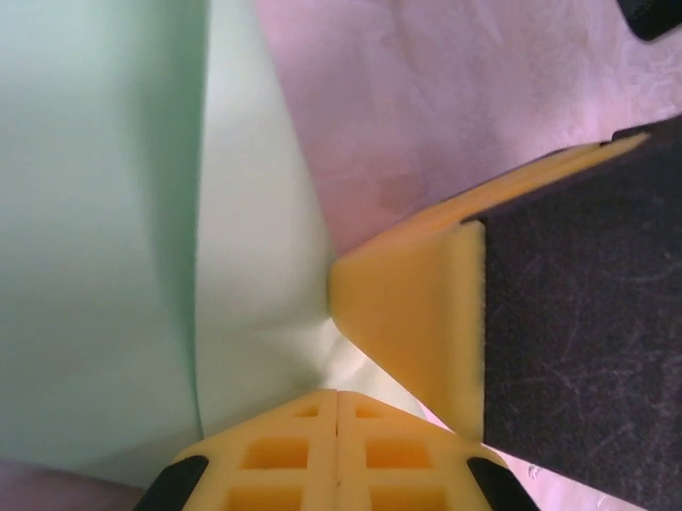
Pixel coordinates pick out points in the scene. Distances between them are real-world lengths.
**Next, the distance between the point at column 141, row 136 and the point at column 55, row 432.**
4.7 cm

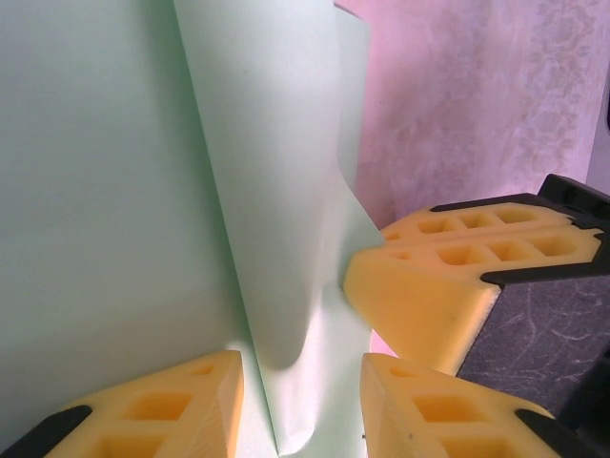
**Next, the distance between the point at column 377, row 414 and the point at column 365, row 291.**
3.4 cm

